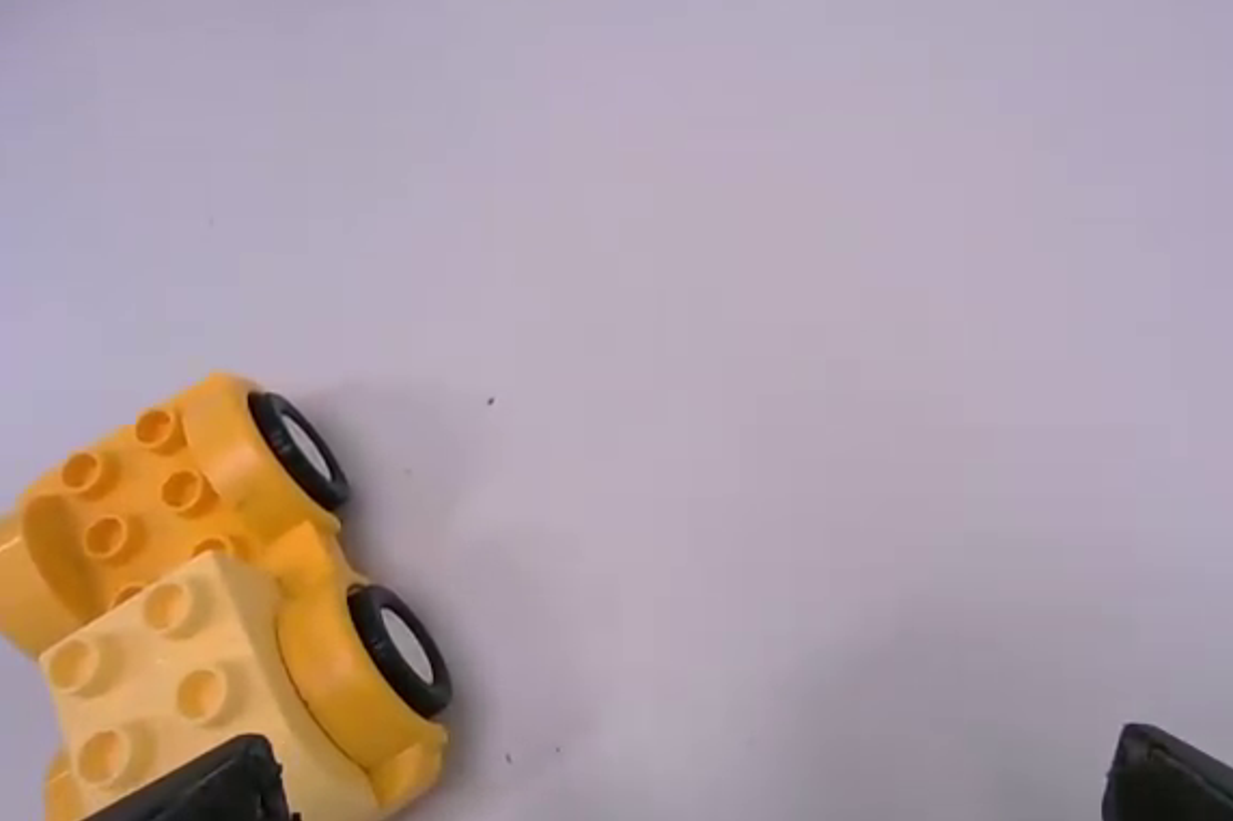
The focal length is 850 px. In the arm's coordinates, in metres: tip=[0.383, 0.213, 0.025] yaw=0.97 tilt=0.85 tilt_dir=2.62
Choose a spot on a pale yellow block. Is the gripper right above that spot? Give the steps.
Pale yellow block: at (177, 673)
Spot straight below the gripper: (730, 795)
Error right in the picture ≈ -0.083 m
Error up in the picture ≈ 0.016 m
Picture right, in the arm's axes = (cos(yaw), sin(yaw)) = (cos(0.97), sin(0.97)) = (0.565, 0.825)
Picture up, in the arm's axes = (-sin(yaw), cos(yaw)) = (-0.825, 0.565)
Move = error right × picture right + error up × picture up = -0.083 × (0.565, 0.825) + 0.016 × (-0.825, 0.565) = (-0.060, -0.059) m
New position = tip + move = (0.383, 0.213) + (-0.060, -0.059) = (0.323, 0.154) m
Distance to move = √((-0.060)² + (-0.059)²) = 0.084 m
Lined up (within 0.02 m)? 0.084 ≥ 0.02, so no
